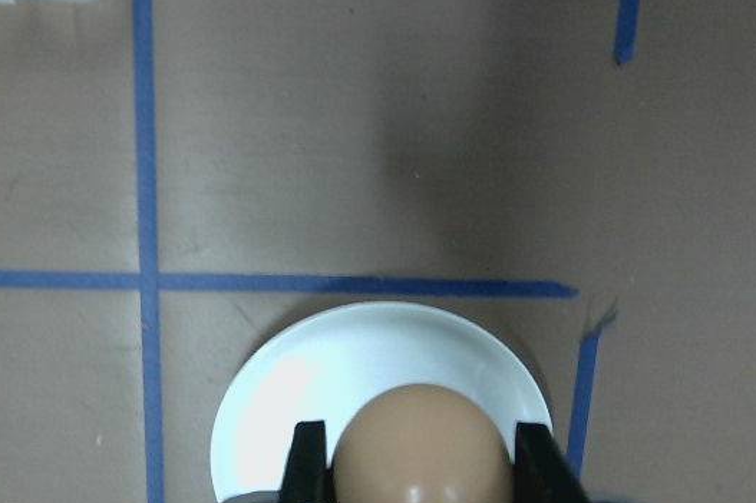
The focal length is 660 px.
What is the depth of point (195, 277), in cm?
32.3
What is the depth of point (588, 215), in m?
0.316
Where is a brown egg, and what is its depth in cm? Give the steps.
Pixel: (419, 462)
Edge pixels: (334, 487), (511, 487)
Size in the image = 511 − 334 = 177 px
Actual size ≈ 3.7 cm
Depth = focal length × actual size / size in the image = 660 × 3.7 / 177 = 13.8 cm
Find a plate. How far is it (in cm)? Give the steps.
Pixel: (324, 367)
Edge pixels: (216, 413), (524, 367)
Size in the image = √((524 − 216)² + (413 − 367)²) = 311 px
Actual size ≈ 15.4 cm
Depth = focal length × actual size / size in the image = 660 × 15.4 / 311 = 32.7 cm
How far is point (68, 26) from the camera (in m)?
0.295
